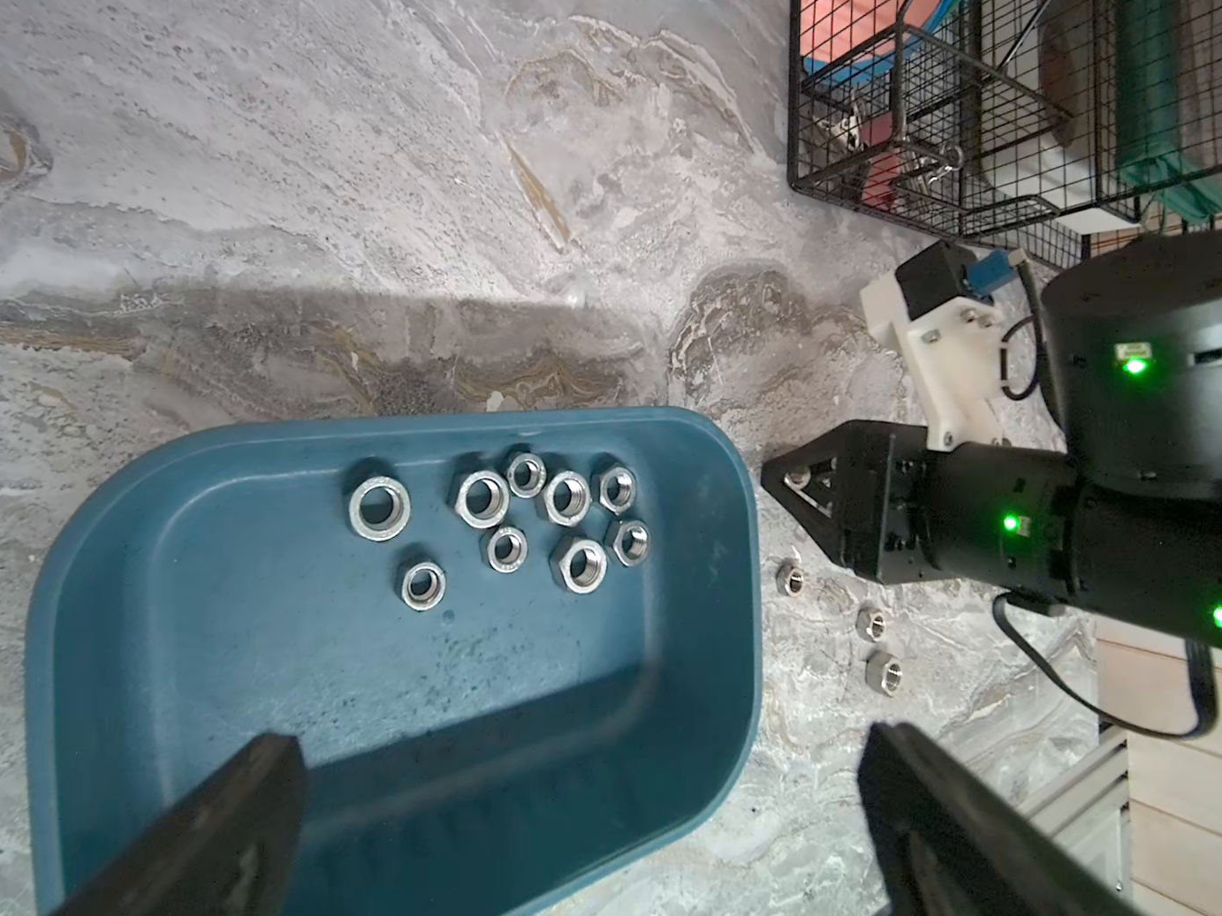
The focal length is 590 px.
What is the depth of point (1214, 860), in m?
0.547
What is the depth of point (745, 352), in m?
0.345
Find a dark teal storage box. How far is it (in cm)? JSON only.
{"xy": [303, 649], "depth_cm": 22.8}
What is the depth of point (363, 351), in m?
0.242
